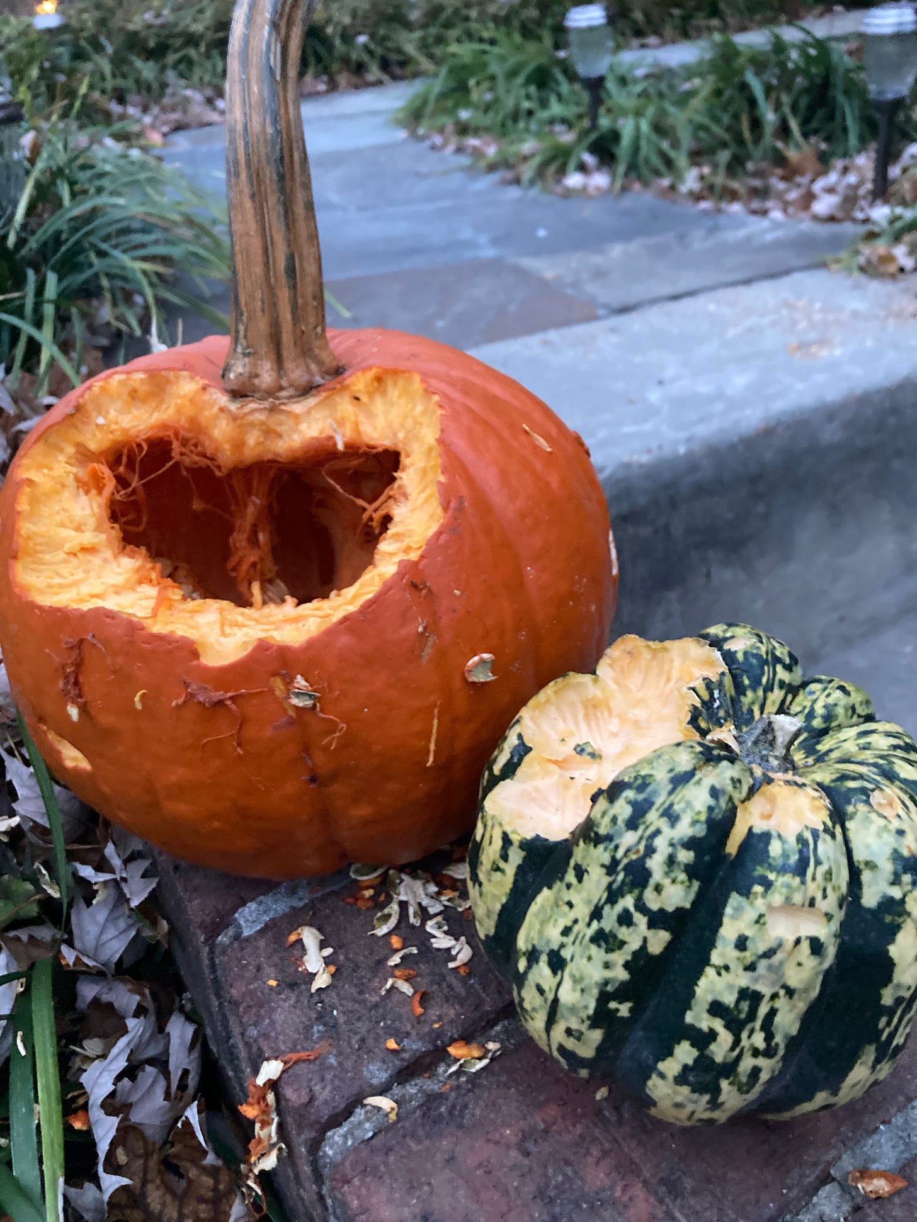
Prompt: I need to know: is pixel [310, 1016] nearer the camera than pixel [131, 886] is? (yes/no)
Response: Yes

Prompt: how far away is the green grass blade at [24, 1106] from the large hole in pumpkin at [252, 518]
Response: 253 millimeters

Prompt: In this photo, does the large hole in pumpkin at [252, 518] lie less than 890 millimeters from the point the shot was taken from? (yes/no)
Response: Yes

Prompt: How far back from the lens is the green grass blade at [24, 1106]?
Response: 568 millimeters

